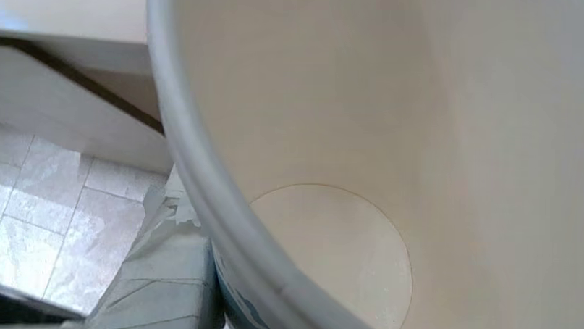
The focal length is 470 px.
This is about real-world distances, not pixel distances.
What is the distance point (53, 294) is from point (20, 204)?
1.229 ft

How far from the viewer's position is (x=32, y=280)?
1.565 m

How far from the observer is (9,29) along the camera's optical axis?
19.67 inches

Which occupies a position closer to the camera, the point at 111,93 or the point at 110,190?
the point at 111,93

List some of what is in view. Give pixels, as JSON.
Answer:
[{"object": "cup", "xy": [420, 156]}]

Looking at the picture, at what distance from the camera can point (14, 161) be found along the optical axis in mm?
1739

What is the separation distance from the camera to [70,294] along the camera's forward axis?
58.86 inches

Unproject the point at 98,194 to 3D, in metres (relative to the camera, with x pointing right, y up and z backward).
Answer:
(-0.648, -0.101, -1.561)

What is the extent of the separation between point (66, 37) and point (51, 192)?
4.405 feet

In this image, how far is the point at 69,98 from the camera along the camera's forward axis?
73.0cm

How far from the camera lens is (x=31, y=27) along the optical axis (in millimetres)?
483

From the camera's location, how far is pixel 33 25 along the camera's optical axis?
484 millimetres

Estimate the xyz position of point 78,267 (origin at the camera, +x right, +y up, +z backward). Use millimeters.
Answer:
(-695, -337, -1512)

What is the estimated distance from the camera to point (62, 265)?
1.538 m

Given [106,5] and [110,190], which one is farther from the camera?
[110,190]

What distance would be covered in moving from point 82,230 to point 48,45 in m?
1.161

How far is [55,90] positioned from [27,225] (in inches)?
45.10

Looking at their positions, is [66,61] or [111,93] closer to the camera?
[66,61]
